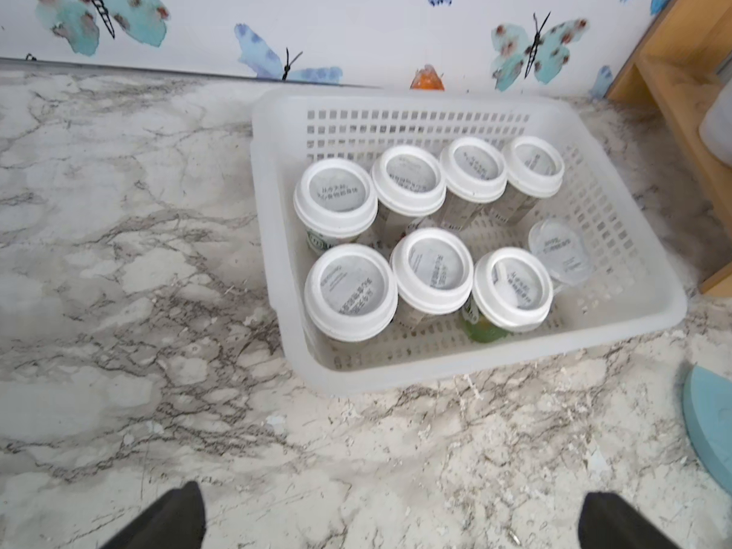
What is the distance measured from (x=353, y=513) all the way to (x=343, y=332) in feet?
0.440

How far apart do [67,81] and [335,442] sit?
45.9 cm

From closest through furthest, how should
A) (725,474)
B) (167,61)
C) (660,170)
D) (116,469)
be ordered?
(116,469) → (725,474) → (167,61) → (660,170)

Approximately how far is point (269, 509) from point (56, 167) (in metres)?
0.358

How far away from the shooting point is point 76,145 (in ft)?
1.395

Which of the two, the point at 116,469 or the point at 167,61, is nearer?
the point at 116,469

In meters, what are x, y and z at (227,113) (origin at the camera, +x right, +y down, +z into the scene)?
(-0.159, -0.175, 0.486)

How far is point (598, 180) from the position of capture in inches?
15.46

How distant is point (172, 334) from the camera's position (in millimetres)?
350

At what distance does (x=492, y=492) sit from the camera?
13.19 inches

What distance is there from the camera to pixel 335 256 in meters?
0.312

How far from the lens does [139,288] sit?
36.5 centimetres

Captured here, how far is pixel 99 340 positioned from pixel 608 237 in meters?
0.452

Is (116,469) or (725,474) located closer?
(116,469)

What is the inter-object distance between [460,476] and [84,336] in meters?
0.324

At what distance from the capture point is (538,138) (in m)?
0.434

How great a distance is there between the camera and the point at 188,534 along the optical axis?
0.095 metres

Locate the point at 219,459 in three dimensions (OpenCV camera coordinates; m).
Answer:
(-0.109, 0.130, 0.311)

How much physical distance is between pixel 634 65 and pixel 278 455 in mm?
742

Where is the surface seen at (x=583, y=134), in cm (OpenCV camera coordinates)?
(23.4, -14.0, 42.3)

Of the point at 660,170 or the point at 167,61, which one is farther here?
the point at 660,170

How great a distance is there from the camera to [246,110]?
0.495m

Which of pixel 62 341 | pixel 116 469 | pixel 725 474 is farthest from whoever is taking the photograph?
pixel 725 474
